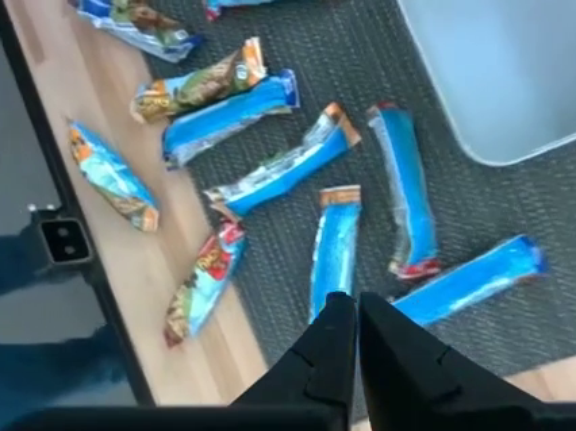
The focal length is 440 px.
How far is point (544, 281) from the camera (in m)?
0.321
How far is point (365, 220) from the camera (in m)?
0.355
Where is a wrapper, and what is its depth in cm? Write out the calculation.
Location: (331, 137)
Edges: (219, 210), (349, 120)
Apparent size = sqrt((349 - 219)^2 + (210 - 120)^2) = 158 px
Physical size ≈ 12.9 cm
Depth = focal length * physical size / apparent size = 440 * 12.9 / 158 = 35.9 cm
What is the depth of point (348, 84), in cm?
35.3
